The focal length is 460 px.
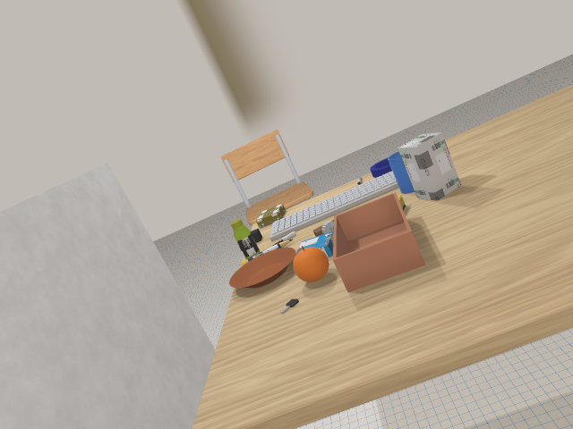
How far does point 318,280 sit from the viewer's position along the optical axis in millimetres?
901

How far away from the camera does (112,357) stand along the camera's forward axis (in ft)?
3.63

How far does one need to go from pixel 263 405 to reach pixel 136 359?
2.250 ft

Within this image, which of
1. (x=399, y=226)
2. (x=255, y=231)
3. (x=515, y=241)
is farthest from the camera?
(x=255, y=231)

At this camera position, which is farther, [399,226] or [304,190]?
[304,190]

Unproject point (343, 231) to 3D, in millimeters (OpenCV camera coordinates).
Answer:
(124, 38, 1010)

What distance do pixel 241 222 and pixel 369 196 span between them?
0.34 meters

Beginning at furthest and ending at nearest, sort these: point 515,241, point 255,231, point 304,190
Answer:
point 304,190, point 255,231, point 515,241

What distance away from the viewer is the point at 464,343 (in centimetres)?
56.1

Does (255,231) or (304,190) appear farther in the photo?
(304,190)

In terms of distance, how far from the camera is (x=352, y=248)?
97.1 centimetres

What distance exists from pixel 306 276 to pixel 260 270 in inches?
9.17

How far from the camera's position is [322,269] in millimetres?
884

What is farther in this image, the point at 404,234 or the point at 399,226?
the point at 399,226

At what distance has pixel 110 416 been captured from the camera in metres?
1.02

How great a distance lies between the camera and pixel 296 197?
2819 mm

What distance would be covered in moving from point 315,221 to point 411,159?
1.090ft

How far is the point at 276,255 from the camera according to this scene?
1.11 metres

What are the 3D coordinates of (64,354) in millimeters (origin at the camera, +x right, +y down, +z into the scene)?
(-462, 291, 960)

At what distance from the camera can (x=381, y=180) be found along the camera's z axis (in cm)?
127.9

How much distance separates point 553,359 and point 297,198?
1636 millimetres

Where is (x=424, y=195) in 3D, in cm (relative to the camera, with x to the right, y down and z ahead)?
(31.3, -4.4, 104.7)

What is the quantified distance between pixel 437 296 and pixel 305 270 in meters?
0.27
